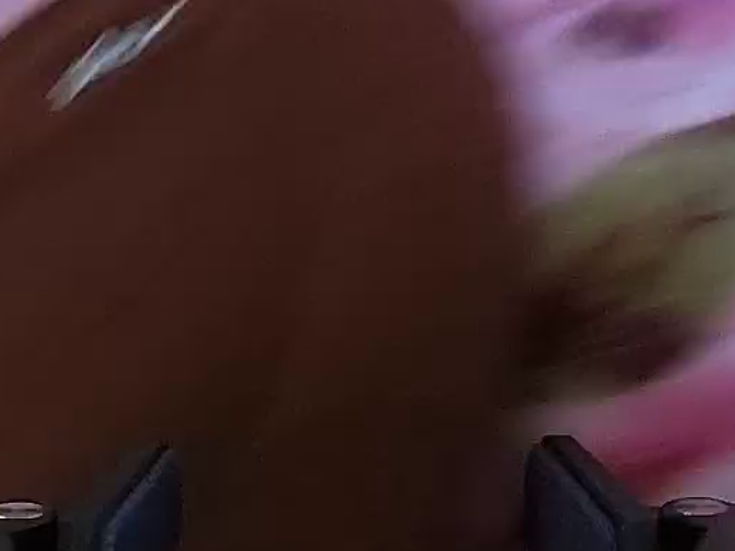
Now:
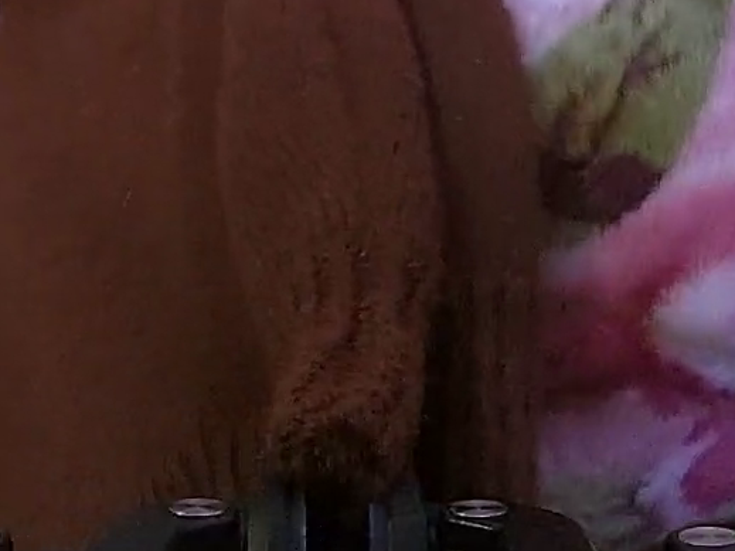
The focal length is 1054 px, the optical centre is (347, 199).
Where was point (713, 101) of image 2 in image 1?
out of view
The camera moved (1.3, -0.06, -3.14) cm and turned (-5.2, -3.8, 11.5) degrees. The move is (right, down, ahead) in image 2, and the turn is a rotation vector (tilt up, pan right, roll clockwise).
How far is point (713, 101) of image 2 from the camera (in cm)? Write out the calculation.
Same point in image 1: out of view, so can't triangulate
Estimated depth ≈ 20.5 cm
